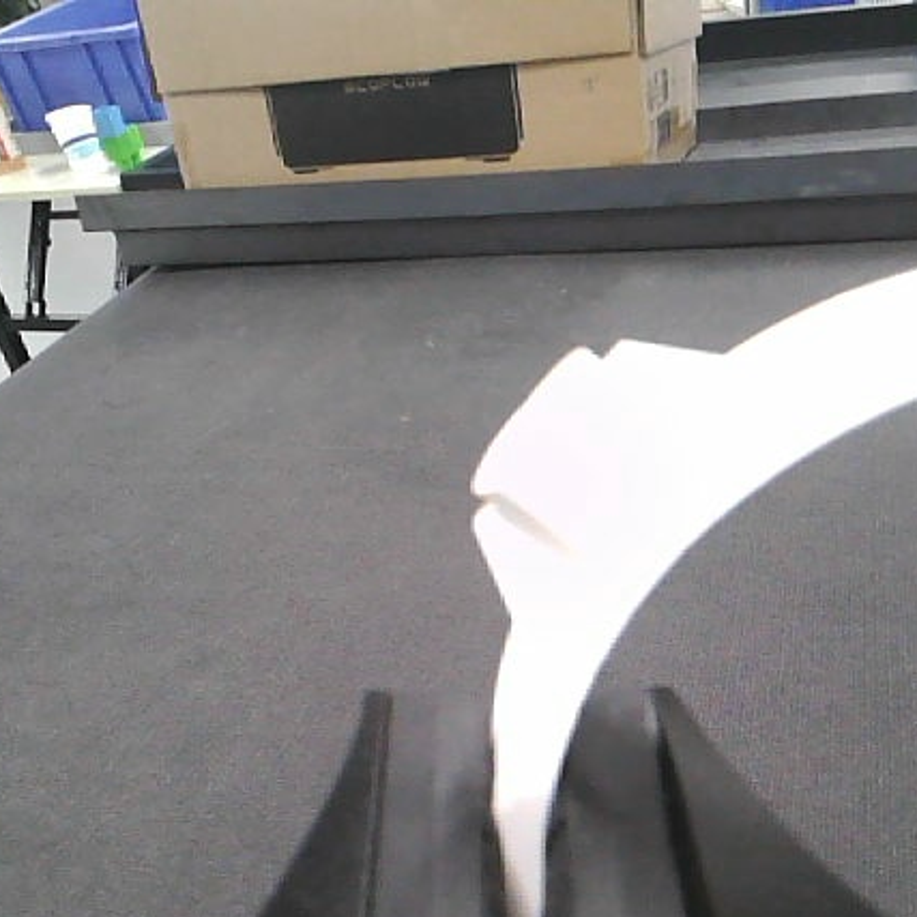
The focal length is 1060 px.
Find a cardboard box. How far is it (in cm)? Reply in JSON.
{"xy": [591, 112], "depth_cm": 88.6}
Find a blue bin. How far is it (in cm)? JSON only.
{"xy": [76, 52], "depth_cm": 156.2}
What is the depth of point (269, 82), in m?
0.952
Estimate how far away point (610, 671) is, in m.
0.506
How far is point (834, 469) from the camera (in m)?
0.611
